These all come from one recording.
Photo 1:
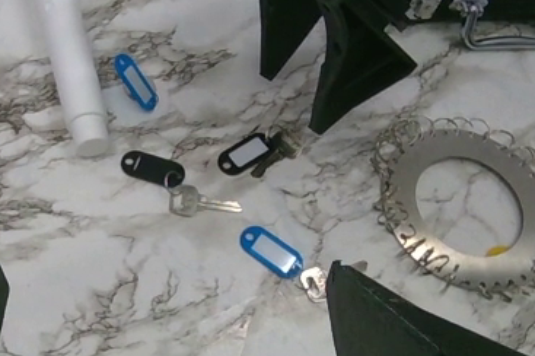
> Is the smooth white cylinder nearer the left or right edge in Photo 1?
left
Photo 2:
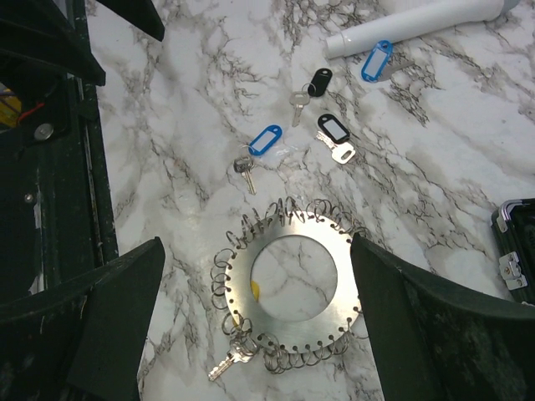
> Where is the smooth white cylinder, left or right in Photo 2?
right
